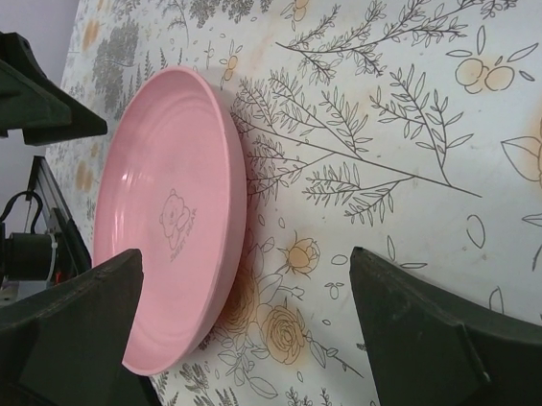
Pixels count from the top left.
- How far do the arm's fingertips sit from the pink plate at x=171, y=196?
- About 5.5in.
